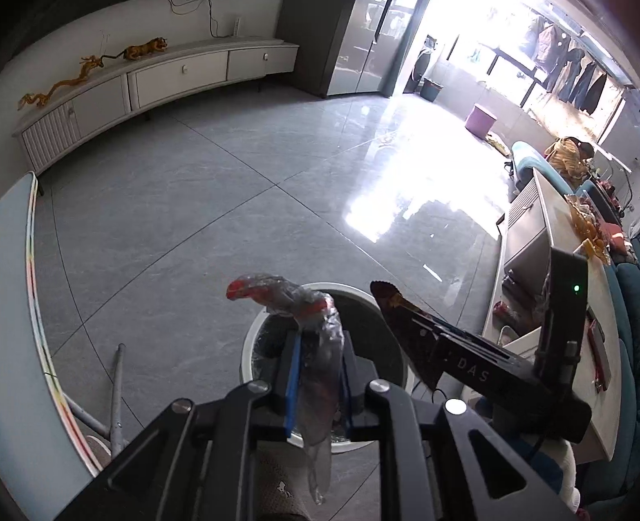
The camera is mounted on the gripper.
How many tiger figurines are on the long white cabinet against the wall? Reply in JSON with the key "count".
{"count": 2}
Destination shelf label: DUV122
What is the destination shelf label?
DUV122
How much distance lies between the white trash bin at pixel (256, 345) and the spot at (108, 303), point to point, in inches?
approximately 20.9 inches
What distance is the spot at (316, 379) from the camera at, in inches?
approximately 4.0 inches
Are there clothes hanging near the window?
Yes, there are.
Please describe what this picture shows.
A black gripper holds a crumpled clear plastic wrapper with a red end over a round bin in a living room with a glossy grey tiled floor, a white cabinet and clothes hanging by a bright window.
